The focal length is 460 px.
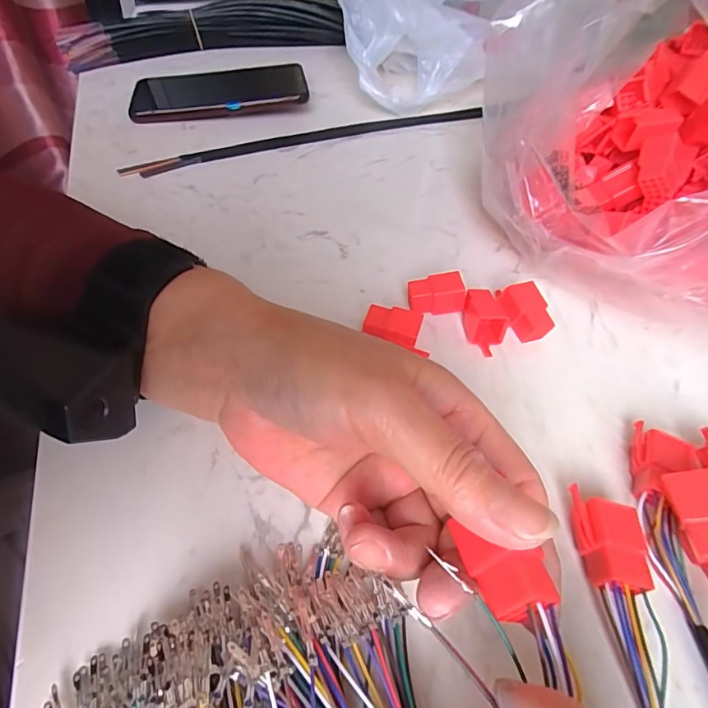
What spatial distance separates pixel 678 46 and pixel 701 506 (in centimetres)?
29.7

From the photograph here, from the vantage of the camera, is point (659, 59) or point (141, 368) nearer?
point (141, 368)

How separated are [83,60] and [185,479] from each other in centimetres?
46.1

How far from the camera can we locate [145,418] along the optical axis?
0.214m

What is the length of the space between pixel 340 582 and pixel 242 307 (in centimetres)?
11.0

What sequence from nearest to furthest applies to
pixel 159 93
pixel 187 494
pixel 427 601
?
1. pixel 427 601
2. pixel 187 494
3. pixel 159 93

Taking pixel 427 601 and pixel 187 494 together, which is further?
pixel 187 494

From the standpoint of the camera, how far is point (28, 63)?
25.24 inches

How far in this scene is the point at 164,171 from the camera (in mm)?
335

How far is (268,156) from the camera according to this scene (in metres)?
0.367

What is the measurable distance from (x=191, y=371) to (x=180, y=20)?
1.553 feet

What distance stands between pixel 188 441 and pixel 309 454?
70 millimetres

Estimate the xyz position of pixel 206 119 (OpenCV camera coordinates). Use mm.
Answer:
(-133, -211, 390)

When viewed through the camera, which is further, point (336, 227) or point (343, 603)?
point (336, 227)

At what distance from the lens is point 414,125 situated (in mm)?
420

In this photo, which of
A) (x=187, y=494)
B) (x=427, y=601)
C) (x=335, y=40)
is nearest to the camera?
(x=427, y=601)

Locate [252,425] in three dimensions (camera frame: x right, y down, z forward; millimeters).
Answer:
(-38, 26, 170)

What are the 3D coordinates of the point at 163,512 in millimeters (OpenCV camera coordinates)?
(-83, 68, 194)

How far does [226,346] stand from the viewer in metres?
0.166

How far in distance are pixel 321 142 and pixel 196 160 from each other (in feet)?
0.360

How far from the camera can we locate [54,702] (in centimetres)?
14.9

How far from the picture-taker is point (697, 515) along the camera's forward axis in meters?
0.191

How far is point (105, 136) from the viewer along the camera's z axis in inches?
14.18
